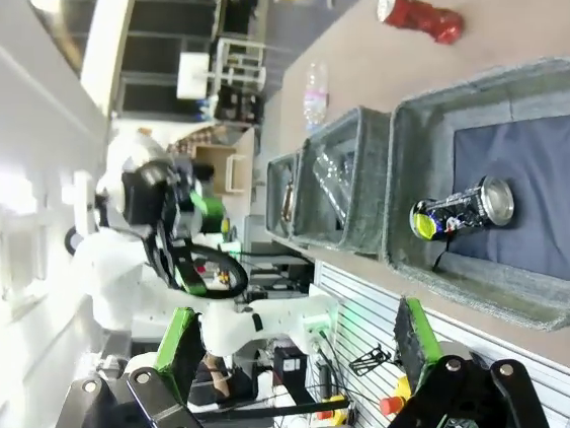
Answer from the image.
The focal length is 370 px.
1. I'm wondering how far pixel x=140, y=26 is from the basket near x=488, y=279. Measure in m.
6.045
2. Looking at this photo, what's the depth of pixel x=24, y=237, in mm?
2671
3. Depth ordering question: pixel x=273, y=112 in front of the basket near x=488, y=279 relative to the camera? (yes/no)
no
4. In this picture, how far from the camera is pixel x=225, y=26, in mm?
5280
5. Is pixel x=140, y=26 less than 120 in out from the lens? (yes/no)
no
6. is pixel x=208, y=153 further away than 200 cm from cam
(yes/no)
yes
